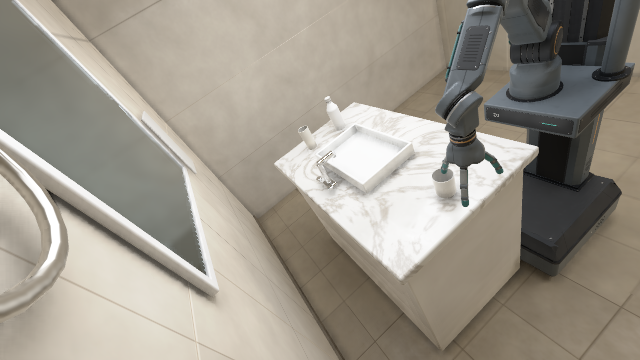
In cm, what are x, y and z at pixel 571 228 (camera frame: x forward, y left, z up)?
(119.7, -113.1, -21.8)

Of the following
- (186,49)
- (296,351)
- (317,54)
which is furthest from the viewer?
(317,54)

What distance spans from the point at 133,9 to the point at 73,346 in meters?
2.05

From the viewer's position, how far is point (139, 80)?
179.9 centimetres

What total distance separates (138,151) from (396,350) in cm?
146.8

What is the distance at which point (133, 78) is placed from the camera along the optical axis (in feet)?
5.84

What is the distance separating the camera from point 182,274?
56.2 centimetres

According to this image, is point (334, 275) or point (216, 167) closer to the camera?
point (334, 275)

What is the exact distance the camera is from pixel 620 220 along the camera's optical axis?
4.416 feet

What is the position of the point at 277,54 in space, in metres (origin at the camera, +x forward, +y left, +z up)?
(2.172, 0.347, 1.024)

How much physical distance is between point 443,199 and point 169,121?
1.94 meters

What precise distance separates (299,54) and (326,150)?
129.0 centimetres

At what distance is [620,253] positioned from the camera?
1254 millimetres

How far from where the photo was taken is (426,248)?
2.651 ft

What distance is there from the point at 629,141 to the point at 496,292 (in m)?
1.29

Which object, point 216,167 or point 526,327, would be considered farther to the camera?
point 216,167

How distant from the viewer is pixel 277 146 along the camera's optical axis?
2478mm

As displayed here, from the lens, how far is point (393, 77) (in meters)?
2.84

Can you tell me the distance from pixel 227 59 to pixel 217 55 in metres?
0.07

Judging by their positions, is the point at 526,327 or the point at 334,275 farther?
the point at 334,275

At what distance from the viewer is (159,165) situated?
3.111 ft

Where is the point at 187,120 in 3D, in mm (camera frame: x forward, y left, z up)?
(2031, 1011, 454)

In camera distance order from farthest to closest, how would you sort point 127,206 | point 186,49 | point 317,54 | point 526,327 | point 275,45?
point 317,54 → point 275,45 → point 186,49 → point 526,327 → point 127,206
